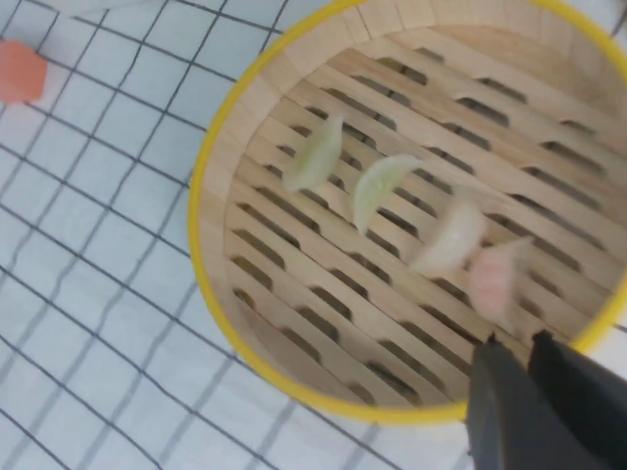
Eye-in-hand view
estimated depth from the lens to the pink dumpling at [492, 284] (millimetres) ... 276
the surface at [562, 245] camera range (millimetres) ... 273
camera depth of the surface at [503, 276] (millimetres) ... 275
